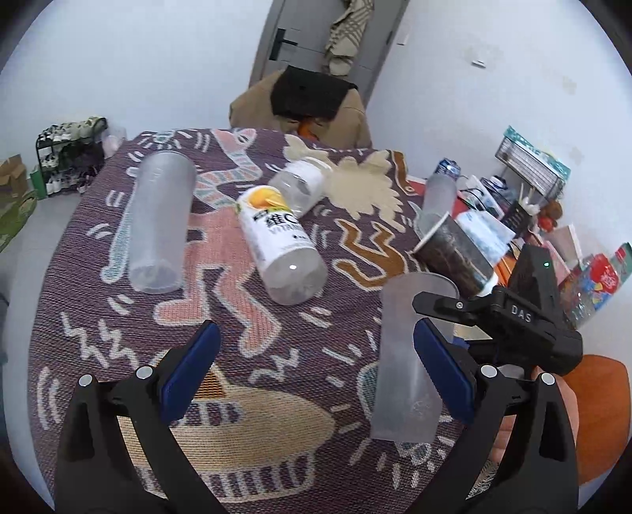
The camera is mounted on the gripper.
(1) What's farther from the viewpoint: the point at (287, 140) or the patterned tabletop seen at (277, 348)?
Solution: The point at (287, 140).
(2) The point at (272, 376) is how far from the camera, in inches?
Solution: 7.5 in.
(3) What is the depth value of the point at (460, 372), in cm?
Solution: 6.8 cm.
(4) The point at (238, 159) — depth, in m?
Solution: 0.429 m.
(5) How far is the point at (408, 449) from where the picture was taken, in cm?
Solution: 16.7 cm.
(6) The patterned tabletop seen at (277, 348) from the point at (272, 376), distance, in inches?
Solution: 1.2 in.
